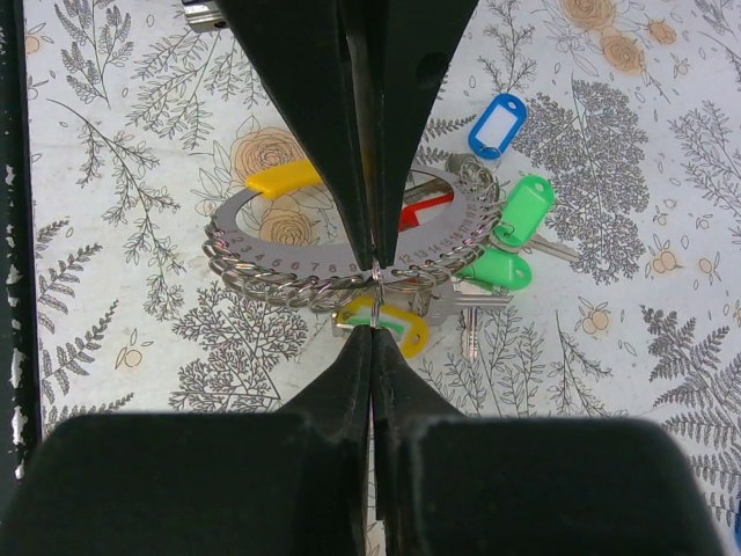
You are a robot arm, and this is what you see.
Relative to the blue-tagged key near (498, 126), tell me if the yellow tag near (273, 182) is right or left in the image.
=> left
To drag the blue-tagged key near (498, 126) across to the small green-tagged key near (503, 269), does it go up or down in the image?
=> down
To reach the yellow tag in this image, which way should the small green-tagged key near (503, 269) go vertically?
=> up
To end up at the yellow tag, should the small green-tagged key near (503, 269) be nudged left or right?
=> left
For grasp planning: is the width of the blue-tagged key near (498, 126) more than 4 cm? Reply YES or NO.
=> NO
